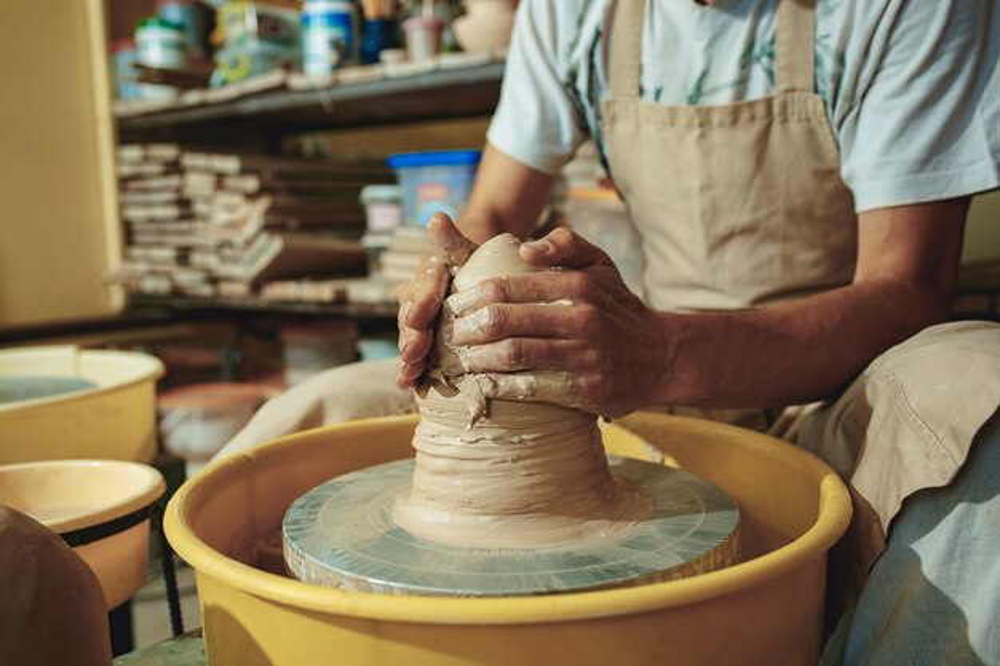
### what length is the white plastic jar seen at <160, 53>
About 0.14 meters

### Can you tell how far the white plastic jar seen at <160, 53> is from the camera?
About 2.35 meters

